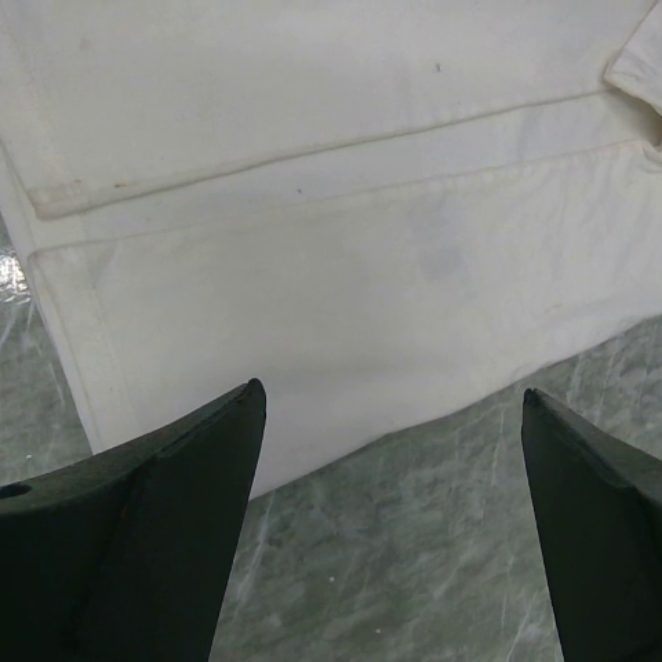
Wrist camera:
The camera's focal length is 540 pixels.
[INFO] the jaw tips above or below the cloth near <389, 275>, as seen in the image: below
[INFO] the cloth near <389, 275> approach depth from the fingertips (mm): 137
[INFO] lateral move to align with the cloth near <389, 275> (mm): left 9
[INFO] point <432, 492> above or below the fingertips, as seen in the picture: below
